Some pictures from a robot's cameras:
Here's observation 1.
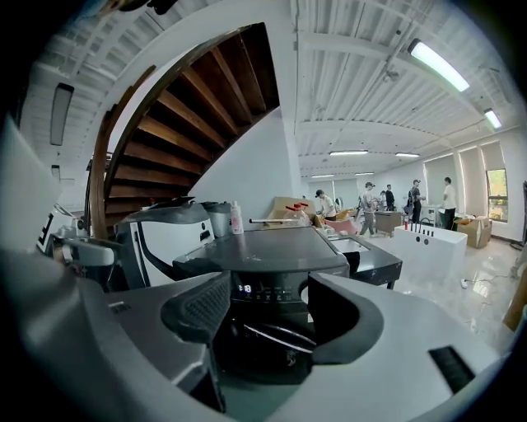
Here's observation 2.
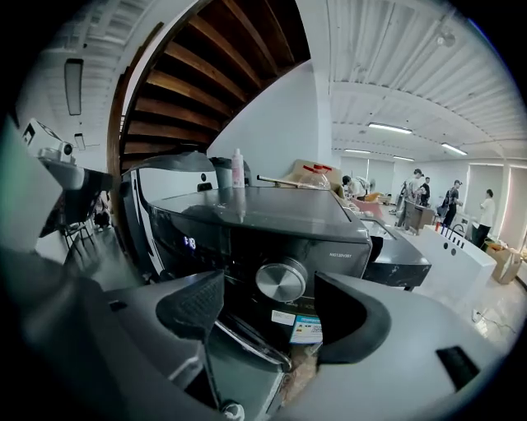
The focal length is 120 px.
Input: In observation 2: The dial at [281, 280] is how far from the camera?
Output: approximately 0.14 m
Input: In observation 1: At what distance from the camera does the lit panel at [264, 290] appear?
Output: approximately 0.30 m
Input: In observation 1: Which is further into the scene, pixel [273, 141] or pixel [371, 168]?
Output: pixel [371, 168]
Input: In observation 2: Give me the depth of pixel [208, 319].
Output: approximately 0.07 m
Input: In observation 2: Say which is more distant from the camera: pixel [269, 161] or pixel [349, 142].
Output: pixel [349, 142]
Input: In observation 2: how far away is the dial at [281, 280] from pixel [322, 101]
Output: approximately 2.19 m
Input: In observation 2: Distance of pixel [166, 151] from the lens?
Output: approximately 0.62 m
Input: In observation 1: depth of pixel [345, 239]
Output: approximately 1.28 m
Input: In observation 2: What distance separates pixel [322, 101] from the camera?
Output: approximately 1.33 m
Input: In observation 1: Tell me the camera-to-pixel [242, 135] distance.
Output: approximately 1.71 m
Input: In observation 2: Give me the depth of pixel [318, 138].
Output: approximately 1.33 m
